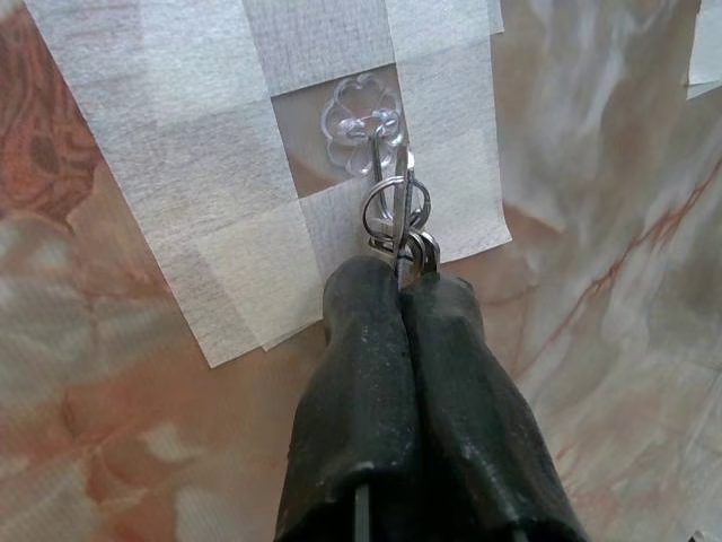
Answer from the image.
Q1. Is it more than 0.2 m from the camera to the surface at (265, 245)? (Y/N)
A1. N.

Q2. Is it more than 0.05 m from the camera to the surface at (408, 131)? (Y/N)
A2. Y.

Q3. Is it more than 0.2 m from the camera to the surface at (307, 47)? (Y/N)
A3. N.

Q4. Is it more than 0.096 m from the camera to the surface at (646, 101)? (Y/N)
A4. Y.

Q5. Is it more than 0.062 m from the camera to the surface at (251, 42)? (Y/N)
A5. Y.

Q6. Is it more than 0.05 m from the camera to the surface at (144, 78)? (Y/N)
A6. Y.

